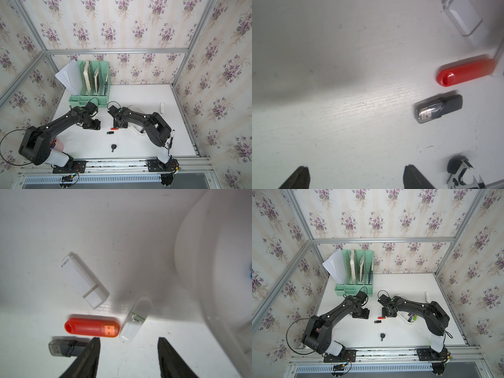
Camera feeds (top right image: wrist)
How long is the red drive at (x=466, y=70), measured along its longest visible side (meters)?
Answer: My estimate is 0.069 meters.
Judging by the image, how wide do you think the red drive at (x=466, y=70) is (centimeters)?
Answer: It measures about 1.8 centimeters.
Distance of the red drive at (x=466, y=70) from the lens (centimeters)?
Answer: 14.4 centimeters from the camera.
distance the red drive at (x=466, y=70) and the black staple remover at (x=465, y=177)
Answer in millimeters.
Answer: Best guess: 141 millimeters.
